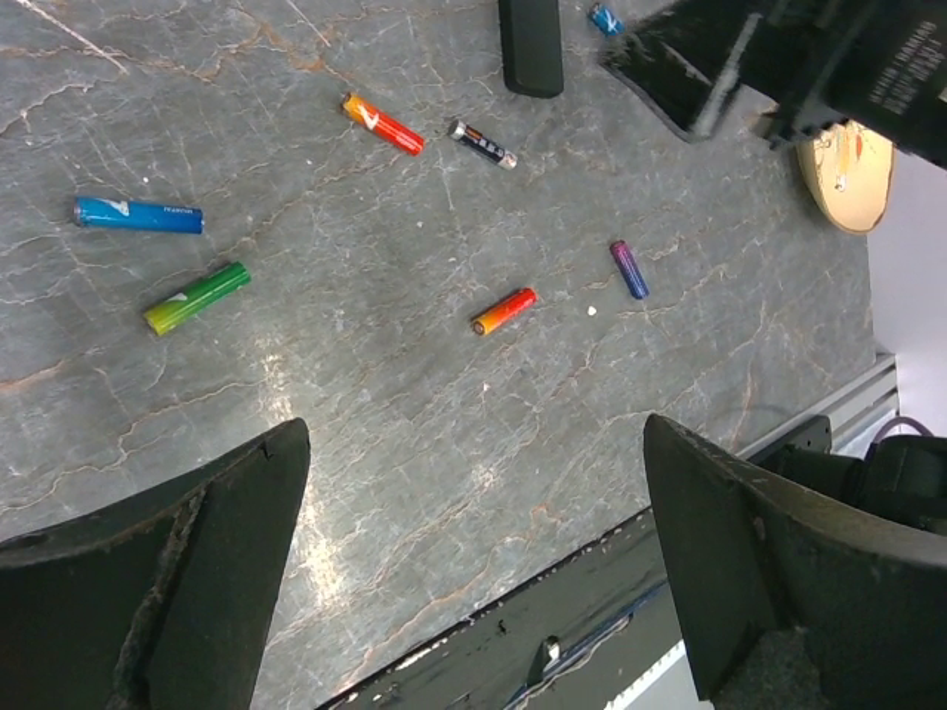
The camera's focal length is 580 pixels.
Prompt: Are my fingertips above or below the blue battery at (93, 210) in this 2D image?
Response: Below.

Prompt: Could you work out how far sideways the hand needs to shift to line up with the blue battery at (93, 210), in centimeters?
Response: Left 13.8 cm.

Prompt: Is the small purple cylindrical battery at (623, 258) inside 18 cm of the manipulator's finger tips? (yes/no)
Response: No.

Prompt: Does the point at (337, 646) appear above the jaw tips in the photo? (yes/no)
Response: No.

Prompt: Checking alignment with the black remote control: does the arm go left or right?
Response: Right.

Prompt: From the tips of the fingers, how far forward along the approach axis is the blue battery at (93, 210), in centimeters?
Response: 9.4 cm.

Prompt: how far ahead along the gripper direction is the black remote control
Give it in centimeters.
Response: 27.1 cm.

